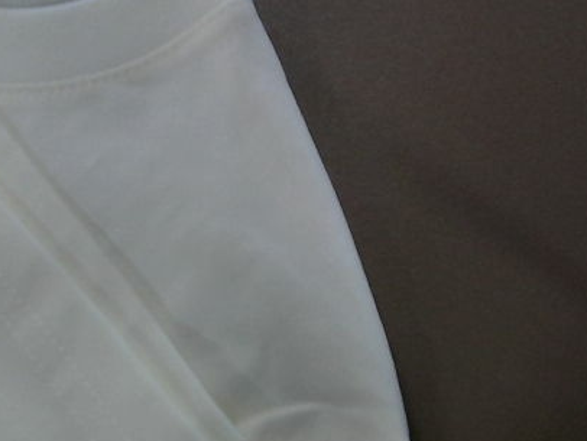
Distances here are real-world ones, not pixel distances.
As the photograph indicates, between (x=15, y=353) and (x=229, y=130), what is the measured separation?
0.248 ft

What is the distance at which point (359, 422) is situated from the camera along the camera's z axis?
0.152m

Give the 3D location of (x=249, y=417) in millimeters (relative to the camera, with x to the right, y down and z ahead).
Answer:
(-10, 46, 156)

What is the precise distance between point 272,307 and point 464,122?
6.6cm

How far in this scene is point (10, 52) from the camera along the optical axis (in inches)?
7.01

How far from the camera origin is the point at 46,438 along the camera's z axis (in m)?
0.161

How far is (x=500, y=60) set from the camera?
0.166 meters

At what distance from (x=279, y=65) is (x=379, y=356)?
2.98 inches

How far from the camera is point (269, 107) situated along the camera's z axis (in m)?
0.166

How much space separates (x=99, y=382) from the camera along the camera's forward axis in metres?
0.162

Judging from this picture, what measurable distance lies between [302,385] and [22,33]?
11.7cm

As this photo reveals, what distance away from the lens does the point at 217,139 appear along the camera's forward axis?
0.167 meters

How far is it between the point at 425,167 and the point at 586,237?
0.041m

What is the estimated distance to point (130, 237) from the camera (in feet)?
0.546

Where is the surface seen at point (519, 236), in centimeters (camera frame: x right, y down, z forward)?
(5.4, 0.4, 15.9)

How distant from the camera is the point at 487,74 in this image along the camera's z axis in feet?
0.545

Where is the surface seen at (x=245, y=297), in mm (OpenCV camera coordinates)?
(-12, 18, 161)
